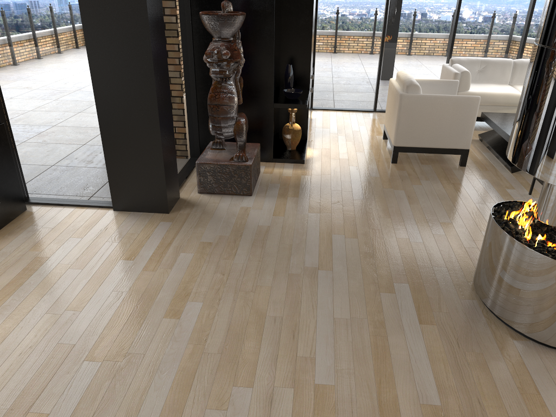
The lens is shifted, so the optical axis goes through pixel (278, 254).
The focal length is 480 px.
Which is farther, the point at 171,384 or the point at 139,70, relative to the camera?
the point at 139,70

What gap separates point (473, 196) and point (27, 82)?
3967mm

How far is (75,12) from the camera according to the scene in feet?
11.3

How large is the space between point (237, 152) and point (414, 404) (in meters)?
2.86

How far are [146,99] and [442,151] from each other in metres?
3.20

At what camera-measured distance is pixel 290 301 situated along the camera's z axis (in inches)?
118

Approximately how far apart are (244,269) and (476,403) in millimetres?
1684

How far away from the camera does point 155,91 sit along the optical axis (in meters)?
3.59

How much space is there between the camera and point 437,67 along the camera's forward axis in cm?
709

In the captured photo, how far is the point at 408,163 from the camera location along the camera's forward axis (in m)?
5.33

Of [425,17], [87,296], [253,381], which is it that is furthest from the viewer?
[425,17]

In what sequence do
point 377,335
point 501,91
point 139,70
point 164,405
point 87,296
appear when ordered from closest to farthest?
point 164,405, point 377,335, point 87,296, point 139,70, point 501,91

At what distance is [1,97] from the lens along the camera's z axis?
3816 mm

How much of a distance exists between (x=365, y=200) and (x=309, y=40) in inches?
84.8

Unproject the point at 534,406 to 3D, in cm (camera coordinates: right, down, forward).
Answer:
(122, 73, 228)

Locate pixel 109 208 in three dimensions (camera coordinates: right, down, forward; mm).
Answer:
(-1457, -396, 4156)

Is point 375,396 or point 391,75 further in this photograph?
point 391,75

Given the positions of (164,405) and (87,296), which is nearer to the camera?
(164,405)

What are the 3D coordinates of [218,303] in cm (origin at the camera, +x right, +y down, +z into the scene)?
(-37, 30, 297)

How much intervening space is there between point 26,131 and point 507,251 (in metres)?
3.71

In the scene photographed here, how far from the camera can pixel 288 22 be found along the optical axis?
5.28 metres

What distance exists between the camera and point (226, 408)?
2.24 meters

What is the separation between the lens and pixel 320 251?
140 inches
